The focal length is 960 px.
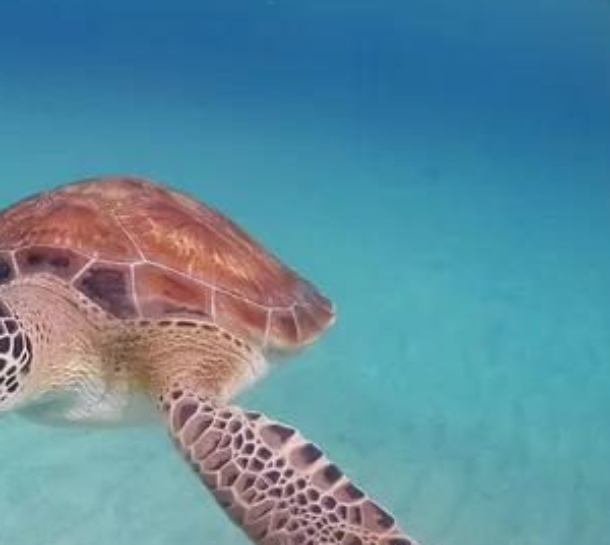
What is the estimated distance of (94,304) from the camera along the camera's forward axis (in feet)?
12.2

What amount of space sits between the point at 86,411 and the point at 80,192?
100 cm

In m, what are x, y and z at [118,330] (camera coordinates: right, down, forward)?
(-0.73, 0.23, 3.72)

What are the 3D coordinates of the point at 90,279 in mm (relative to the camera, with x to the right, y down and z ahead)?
(-856, 30, 3754)

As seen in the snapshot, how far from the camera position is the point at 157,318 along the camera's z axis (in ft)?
12.2

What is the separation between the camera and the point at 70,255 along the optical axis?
382 cm

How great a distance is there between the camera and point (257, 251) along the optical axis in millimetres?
4804

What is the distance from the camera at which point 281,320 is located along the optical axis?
4.29 m

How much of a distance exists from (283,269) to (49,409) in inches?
61.4

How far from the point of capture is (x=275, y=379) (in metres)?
7.30

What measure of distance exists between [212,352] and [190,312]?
0.22m

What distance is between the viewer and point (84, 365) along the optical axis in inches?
146

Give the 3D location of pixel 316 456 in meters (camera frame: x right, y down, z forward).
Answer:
(0.03, 0.62, 3.26)

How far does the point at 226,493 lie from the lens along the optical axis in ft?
10.1

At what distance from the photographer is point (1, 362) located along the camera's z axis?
3.04m
